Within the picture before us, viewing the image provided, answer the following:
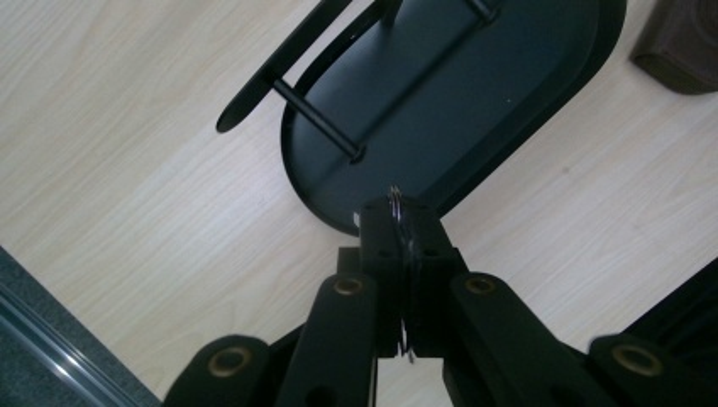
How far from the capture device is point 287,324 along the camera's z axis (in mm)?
323

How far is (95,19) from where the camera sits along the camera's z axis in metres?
0.288

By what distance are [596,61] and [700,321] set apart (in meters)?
0.278

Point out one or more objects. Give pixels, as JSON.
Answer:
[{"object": "thin metal key ring", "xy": [397, 212]}]

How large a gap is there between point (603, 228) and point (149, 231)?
391mm

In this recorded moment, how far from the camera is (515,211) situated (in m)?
0.315

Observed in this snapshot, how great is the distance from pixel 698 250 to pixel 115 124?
0.512 m

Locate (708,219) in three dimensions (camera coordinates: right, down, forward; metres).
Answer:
(0.307, 0.014, 0.321)

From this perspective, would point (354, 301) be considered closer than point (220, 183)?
Yes

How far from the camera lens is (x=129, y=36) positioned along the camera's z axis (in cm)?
29.0

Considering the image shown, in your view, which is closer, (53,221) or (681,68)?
(681,68)

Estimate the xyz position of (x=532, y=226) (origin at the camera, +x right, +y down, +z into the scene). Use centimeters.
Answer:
(15.0, 1.9, 31.7)

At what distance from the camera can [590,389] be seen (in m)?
0.048

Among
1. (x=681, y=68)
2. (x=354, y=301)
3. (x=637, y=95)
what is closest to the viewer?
(x=354, y=301)

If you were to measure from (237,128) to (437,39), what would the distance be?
17.7 cm

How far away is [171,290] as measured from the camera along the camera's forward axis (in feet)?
1.037

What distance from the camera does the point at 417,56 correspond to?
295 mm

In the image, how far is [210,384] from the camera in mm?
52
